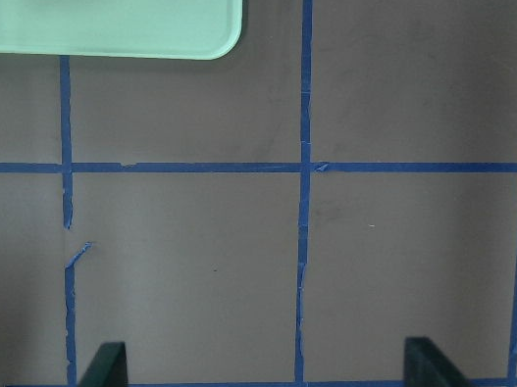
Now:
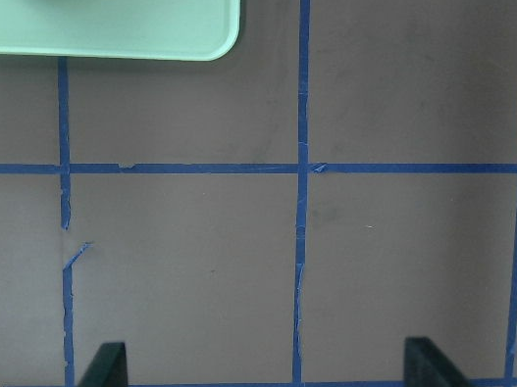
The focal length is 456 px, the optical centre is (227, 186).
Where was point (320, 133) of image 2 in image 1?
[322, 132]
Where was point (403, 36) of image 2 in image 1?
[406, 35]
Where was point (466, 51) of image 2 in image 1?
[470, 50]
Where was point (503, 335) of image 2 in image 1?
[506, 335]
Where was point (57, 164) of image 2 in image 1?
[59, 163]
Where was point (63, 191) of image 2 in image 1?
[65, 190]
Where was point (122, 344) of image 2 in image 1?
on the gripper
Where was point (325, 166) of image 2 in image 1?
[327, 165]
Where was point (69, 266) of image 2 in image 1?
[71, 265]
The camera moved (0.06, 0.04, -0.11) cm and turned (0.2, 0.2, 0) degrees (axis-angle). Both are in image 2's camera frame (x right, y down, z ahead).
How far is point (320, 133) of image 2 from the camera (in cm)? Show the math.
In image 1: (322, 132)
Lens distortion: small
With the camera's turn undone = (322, 132) rotated by (-0.2, -0.2, 0) degrees = (320, 134)
Disparity in y = 134 − 133 = 1 px, too small to triangulate
Estimated depth ≈ 47.0 cm
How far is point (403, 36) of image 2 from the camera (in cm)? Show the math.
In image 1: (406, 35)
Lens distortion: small
With the camera's turn undone = (406, 35) rotated by (-0.2, -0.2, 0) degrees = (404, 37)
Disparity in x = 404 − 403 = 1 px, too small to triangulate
Estimated depth ≈ 46.4 cm
